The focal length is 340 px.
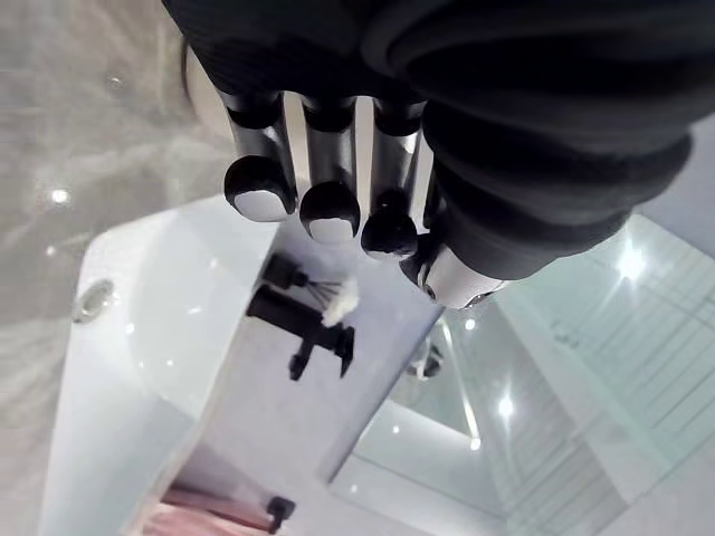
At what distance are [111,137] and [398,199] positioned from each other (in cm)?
17.4

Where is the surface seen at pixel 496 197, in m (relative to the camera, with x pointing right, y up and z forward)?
(0.026, 0.016, 0.066)

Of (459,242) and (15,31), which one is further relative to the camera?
(15,31)

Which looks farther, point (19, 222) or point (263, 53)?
point (19, 222)

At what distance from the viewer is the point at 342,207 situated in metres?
0.109

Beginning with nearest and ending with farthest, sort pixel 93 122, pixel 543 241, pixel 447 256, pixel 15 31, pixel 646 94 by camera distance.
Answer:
pixel 646 94 < pixel 543 241 < pixel 447 256 < pixel 15 31 < pixel 93 122

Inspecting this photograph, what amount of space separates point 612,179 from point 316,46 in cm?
5.8

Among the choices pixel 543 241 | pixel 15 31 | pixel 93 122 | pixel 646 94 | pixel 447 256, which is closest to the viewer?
pixel 646 94

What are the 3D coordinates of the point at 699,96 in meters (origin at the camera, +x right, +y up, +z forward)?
(0.043, 0.023, 0.043)

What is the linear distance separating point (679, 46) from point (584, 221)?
0.099ft

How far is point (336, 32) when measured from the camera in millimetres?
62

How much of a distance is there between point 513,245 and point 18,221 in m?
0.212

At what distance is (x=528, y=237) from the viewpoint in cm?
6.9

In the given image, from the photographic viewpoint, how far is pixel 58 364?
0.208 m

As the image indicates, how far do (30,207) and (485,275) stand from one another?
8.08 inches

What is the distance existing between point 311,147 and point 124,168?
6.23 inches

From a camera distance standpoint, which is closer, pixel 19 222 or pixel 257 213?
pixel 257 213

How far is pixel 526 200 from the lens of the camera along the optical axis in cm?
6.2

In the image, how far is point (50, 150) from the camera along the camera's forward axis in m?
0.159

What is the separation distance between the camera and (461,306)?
11.2 cm

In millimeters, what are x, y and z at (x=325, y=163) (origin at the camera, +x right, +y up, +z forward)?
(-13, 37, 110)

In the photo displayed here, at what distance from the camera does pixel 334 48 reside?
6.6 centimetres

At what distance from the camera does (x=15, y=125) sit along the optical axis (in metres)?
0.141
